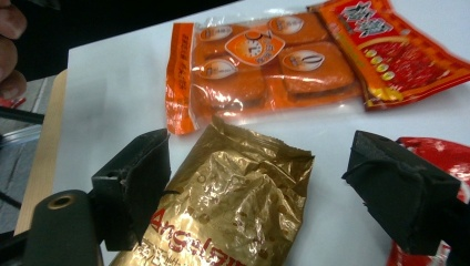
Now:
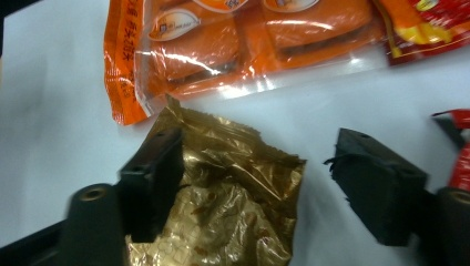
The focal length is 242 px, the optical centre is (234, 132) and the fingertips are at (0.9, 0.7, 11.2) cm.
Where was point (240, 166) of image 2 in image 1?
[269, 162]
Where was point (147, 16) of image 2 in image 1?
[193, 61]
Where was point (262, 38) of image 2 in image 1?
[280, 85]
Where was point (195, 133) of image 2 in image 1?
[233, 142]
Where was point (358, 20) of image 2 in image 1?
[345, 81]
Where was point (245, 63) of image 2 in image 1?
[267, 101]
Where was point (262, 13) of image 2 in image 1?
[280, 69]
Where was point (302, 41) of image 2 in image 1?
[308, 90]
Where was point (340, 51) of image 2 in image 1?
[333, 99]
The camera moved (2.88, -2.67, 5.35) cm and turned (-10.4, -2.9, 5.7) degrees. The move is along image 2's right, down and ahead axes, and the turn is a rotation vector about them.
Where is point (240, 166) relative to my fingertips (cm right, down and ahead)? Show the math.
In image 1: (269, 162)
Lens distortion: small
Corrected for the turn = (269, 162) rotated by (10.4, 2.9, -5.7) degrees = (282, 114)
Parallax in y = 114 - 166 = -52 px
Pixels from centre = 114 - 132 = -18 px
Depth = (focal length · move down - pixels from centre · move ahead) / parallax = (242 · (-2.67) - (-18) · 5.35) / (-52) = (-646.14 - (-96.3)) / (-52) = -549.84 / (-52) = 10.6 cm
Right of the camera = (x - centre x) · depth / focal length = (240 - 234) · 10.6 / 242 = 0.3 cm
Down from the camera = (y - centre y) · depth / focal length = (166 - 132) · 10.6 / 242 = 1.5 cm
Offset = (right, down, depth) - fingertips = (0.3, 1.5, 10.6) - (0.9, 0.7, 11.2) = (-0.6, 0.8, -0.6) cm
Between the fingers? yes
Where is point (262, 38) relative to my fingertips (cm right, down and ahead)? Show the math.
In image 1: (280, 85)
Lens distortion: small
Corrected for the turn = (280, 85) rotated by (10.4, 2.9, -5.7) degrees = (288, 31)
Parallax in x = 288 - 262 = 26 px
Pixels from centre = 288 - 234 = 54 px
Depth = (focal length · move right - pixels from centre · move ahead) / parallax = (242 · 2.88 - 54 · 5.35) / 26 = (696.96 - 288.9) / 26 = 408.06 / 26 = 15.7 cm
Right of the camera = (x - centre x) · depth / focal length = (262 - 234) · 15.7 / 242 = 1.8 cm
Down from the camera = (y - centre y) · depth / focal length = (38 - 132) · 15.7 / 242 = -6.1 cm
Offset = (right, down, depth) - fingertips = (1.8, -6.1, 15.7) - (0.9, 0.7, 11.2) = (0.9, -6.8, 4.5) cm
Between the fingers? no
